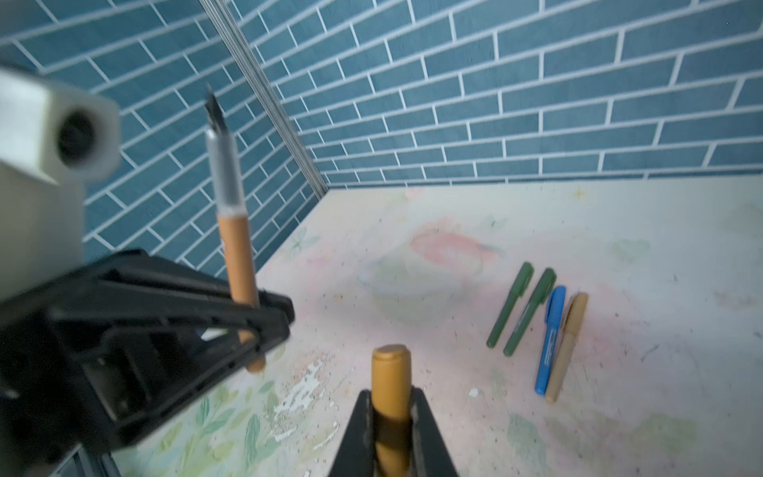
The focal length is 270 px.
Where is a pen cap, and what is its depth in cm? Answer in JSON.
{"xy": [578, 305], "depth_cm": 33.9}
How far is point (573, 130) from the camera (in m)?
0.451
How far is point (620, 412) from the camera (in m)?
0.264
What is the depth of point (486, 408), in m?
0.307
